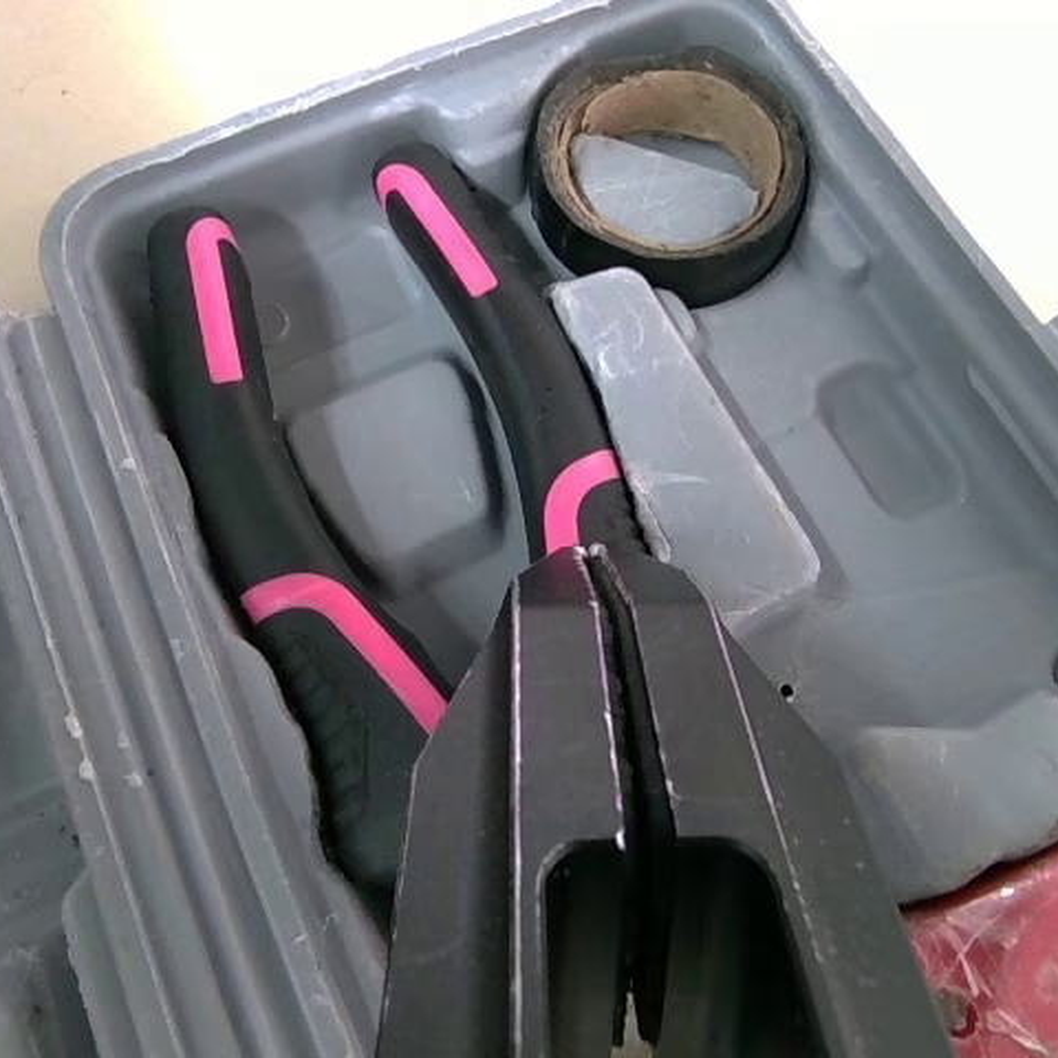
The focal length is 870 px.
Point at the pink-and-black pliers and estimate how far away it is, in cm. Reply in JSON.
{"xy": [362, 688], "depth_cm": 10.0}
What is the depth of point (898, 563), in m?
0.124
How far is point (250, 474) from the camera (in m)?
0.110
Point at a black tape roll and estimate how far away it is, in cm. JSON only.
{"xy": [695, 93], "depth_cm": 13.6}
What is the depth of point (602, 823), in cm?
5.7
